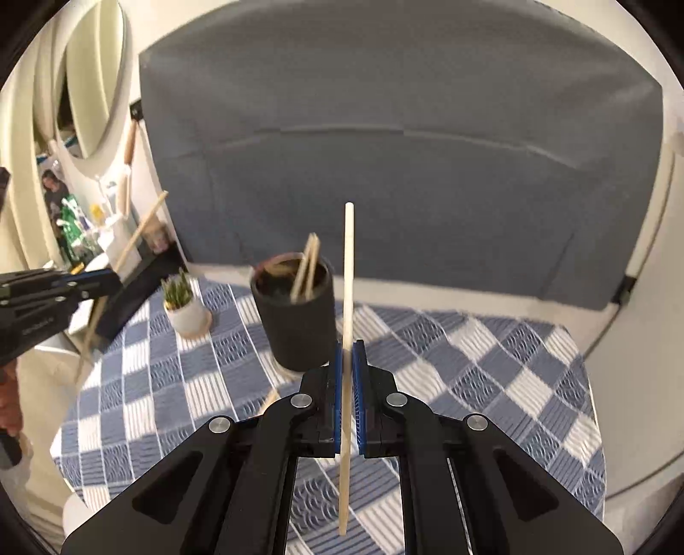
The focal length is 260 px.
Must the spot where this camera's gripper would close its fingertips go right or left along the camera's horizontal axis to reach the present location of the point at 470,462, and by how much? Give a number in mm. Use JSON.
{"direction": "right", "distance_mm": 31}

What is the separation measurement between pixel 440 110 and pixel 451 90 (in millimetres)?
40

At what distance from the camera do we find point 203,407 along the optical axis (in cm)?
34.0

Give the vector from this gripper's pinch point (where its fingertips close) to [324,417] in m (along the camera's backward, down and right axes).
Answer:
(0.057, 0.004, -0.006)

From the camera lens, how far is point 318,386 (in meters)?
0.087

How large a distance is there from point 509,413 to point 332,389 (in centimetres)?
37.9

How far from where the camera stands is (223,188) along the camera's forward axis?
1.607ft

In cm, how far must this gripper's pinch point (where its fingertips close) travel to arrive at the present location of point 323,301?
19.0

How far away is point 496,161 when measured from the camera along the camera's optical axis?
13.30 inches

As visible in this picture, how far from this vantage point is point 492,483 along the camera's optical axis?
3.8 centimetres

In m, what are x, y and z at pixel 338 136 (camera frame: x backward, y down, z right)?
(-0.381, -0.240, -0.004)

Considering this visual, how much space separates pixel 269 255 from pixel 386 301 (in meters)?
0.276

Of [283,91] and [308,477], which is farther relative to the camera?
[283,91]

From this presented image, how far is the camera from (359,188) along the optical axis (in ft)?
1.417

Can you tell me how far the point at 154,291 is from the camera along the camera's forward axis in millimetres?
564

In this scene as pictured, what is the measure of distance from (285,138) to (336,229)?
197 mm

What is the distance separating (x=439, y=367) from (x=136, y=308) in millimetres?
685

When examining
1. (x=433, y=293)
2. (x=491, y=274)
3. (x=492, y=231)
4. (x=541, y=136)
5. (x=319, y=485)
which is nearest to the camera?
(x=319, y=485)

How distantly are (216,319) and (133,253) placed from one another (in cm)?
33.8

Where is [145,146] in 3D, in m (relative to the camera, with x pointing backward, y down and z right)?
(-0.455, -0.345, -0.492)

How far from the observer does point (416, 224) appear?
0.450 m

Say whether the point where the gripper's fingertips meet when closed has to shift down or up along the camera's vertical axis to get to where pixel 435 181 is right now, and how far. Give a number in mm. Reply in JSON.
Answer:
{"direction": "up", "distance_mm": 206}

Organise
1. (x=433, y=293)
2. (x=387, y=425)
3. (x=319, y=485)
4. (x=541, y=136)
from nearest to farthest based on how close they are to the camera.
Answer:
(x=387, y=425), (x=319, y=485), (x=541, y=136), (x=433, y=293)

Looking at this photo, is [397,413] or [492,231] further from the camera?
[492,231]

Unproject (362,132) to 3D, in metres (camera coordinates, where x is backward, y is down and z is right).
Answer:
(-0.368, -0.241, 0.035)

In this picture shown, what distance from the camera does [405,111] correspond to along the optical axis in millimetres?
331
